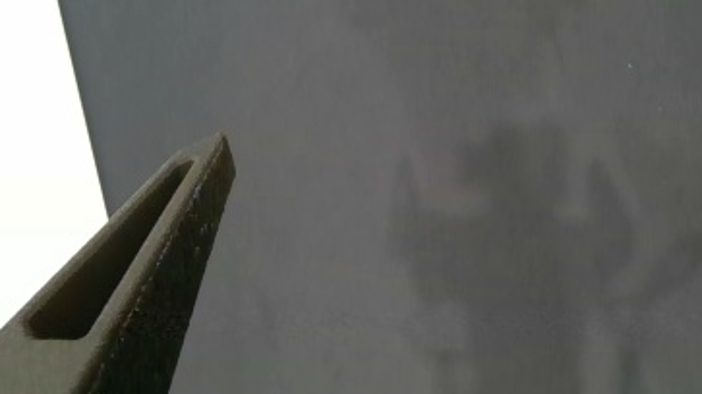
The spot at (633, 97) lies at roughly 0.320 m from the camera.
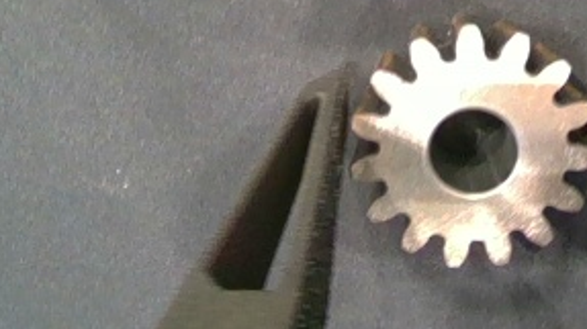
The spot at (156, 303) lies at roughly 0.154 m from the camera.
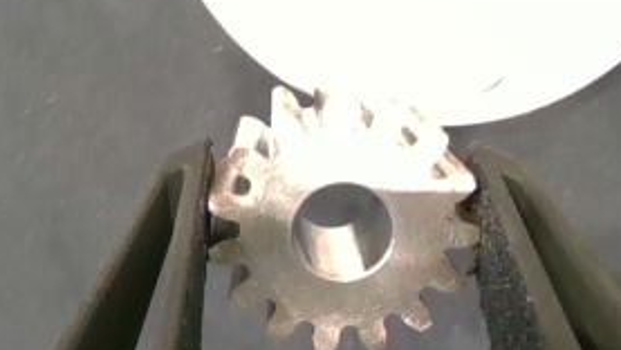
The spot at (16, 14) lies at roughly 0.181 m from the camera.
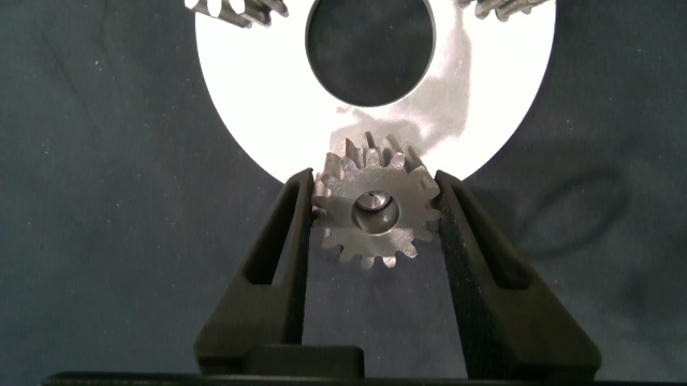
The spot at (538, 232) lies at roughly 0.163 m from the camera.
